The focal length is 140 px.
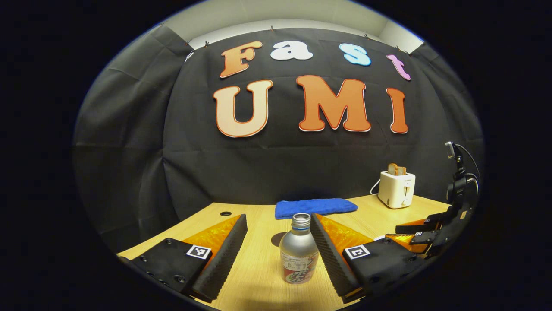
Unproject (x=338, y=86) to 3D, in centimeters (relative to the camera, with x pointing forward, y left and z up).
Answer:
(52.4, -29.5, 38.7)

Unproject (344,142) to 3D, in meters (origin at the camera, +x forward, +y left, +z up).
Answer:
(0.556, -0.302, 0.077)

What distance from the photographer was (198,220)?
0.42 meters

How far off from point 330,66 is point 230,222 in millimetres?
784

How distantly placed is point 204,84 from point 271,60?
1.210ft

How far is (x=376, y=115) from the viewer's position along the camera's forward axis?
53.5cm

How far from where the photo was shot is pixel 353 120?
0.53 meters

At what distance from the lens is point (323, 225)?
0.359ft

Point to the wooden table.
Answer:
[258,276]

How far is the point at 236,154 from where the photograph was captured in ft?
1.92

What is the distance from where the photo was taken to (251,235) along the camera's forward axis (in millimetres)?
349

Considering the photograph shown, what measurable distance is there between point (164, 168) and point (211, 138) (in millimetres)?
362

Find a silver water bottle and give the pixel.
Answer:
(299, 252)

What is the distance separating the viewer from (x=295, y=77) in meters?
0.54

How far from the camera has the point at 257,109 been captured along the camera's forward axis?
22.06 inches

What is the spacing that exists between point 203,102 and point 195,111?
6.5 centimetres
